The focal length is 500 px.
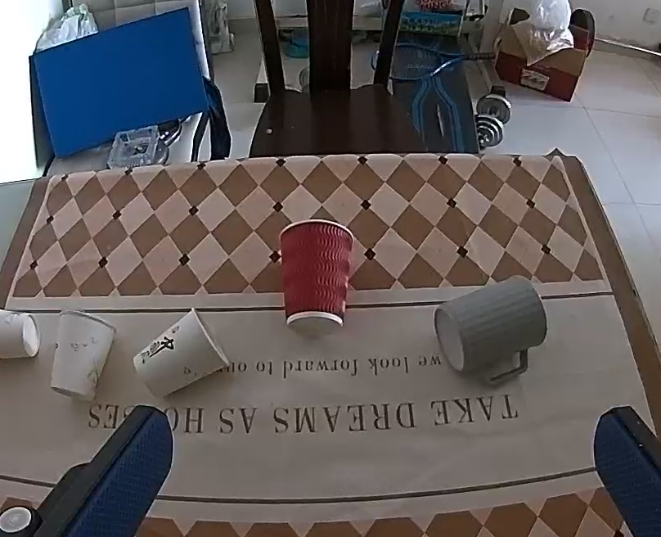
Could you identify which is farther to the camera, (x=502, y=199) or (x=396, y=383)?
(x=502, y=199)

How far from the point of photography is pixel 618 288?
611 mm

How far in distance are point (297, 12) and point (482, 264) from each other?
80.61 inches

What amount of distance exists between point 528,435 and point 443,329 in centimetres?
15.4

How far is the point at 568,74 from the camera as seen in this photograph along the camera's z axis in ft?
6.339

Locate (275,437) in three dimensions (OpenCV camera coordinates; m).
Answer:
(-0.061, 0.180, 0.517)

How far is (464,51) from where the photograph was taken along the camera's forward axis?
1.968 metres

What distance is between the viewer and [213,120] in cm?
139.6

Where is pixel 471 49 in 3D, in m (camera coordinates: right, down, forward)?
(0.621, -0.993, 2.064)

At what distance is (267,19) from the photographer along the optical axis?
48.28 inches

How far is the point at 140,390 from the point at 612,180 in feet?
6.035

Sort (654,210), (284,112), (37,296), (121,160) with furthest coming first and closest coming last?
(654,210)
(284,112)
(121,160)
(37,296)

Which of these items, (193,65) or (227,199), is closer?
(227,199)

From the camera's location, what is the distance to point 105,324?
542 millimetres

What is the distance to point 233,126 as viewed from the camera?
6.275ft

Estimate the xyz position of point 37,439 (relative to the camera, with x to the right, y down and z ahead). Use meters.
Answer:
(-0.357, 0.203, 0.507)

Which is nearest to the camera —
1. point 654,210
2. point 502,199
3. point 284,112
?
point 502,199

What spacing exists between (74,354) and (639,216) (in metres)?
1.840

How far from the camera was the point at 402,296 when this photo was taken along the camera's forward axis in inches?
24.20

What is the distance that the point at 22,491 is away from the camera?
1.541 feet

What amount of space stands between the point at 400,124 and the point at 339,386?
0.972 meters

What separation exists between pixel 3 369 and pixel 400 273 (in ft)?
1.792

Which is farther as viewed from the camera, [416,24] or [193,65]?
[416,24]
